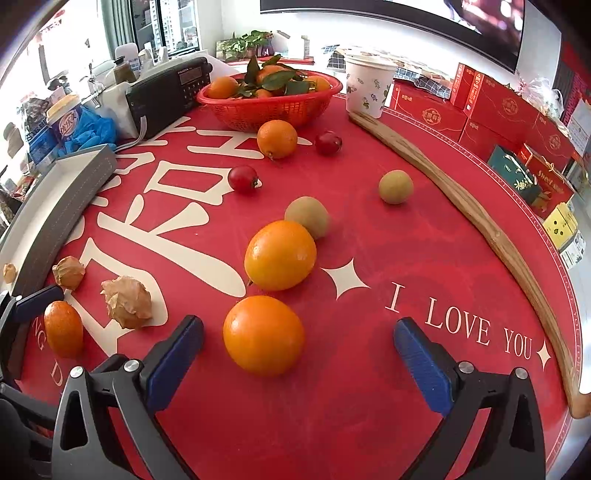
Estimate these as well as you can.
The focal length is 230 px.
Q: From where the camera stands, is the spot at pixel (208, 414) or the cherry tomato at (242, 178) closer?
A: the spot at pixel (208, 414)
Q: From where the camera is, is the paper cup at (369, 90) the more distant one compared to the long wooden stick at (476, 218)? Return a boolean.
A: true
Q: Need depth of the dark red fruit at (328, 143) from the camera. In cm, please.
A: 19cm
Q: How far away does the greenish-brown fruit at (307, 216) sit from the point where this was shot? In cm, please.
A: 13cm
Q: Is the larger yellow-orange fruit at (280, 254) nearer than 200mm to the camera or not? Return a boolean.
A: true
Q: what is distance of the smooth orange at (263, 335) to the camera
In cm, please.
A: 8cm
